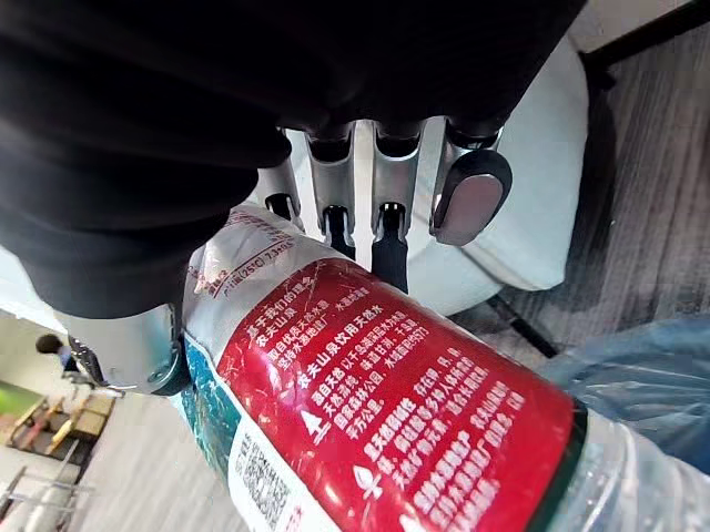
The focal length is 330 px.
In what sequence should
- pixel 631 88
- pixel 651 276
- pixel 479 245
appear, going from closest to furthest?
pixel 479 245 < pixel 651 276 < pixel 631 88

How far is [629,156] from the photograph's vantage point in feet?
1.78

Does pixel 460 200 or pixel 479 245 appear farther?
pixel 479 245

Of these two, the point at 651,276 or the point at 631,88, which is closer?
the point at 651,276

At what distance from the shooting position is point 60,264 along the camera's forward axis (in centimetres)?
5.7

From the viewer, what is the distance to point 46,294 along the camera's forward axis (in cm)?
6.7

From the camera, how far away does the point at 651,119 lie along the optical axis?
0.54 meters

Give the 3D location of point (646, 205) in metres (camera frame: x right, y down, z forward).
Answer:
(0.443, -0.104, 0.486)

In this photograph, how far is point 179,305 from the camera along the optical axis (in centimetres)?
8.0

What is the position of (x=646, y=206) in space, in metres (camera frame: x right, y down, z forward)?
(0.442, -0.102, 0.486)

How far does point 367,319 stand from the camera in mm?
81

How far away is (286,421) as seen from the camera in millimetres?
70

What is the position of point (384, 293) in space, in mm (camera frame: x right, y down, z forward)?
(10, 4, 86)

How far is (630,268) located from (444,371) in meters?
0.55

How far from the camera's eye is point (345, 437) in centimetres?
6.9

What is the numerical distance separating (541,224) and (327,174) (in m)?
0.35

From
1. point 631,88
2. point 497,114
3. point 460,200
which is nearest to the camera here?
point 497,114

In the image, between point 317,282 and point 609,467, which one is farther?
point 317,282

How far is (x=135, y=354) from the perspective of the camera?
8.1 centimetres

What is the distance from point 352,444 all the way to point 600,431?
4.4cm

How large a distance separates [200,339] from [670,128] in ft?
2.40

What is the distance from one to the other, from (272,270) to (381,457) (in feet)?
0.16

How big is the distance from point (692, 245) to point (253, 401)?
1.901 ft
